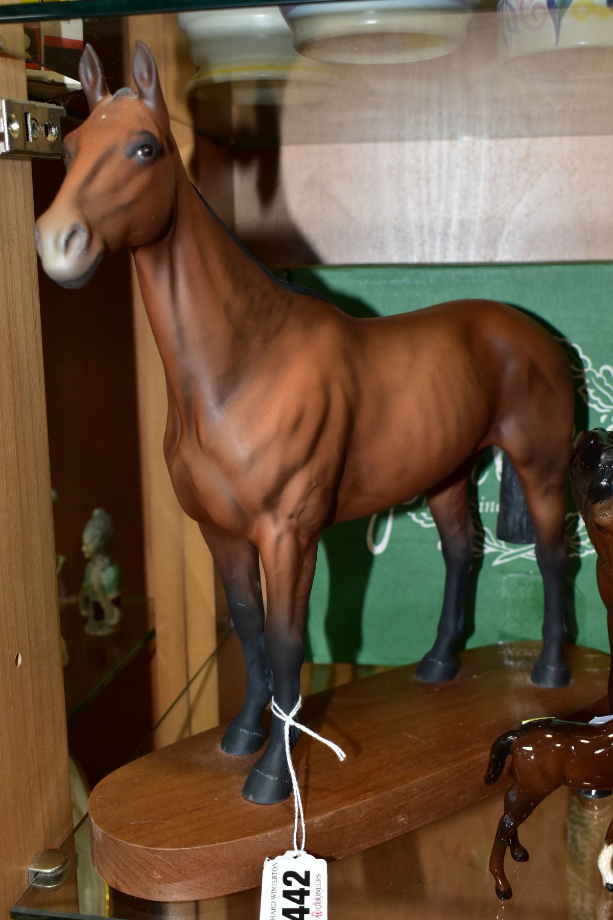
> So how long's the matte brown horse figurine seen at (x=306, y=401), in centimeters? Just the number.
29.4
> the depth at the small pale figurine seen at (x=100, y=577), in centimeters? Just the number.
71.4
> How much does the small pale figurine seen at (x=100, y=577) measure along its longest side, in centimeters? Just the number.
6.5
